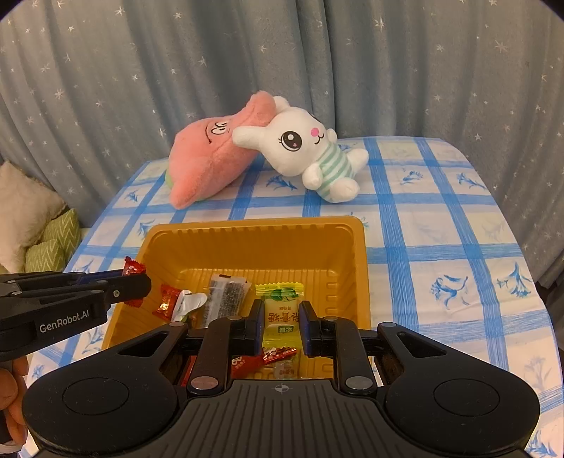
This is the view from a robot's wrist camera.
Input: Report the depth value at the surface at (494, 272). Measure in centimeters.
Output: 26.0 centimeters
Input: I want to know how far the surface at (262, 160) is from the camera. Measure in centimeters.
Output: 52.0 centimeters
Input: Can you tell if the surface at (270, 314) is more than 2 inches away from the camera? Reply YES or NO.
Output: YES
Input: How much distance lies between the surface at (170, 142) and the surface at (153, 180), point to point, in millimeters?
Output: 140 millimeters
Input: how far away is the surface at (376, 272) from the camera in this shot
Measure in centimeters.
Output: 30.3 centimeters
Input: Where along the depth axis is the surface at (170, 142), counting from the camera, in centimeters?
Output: 63.0 centimeters
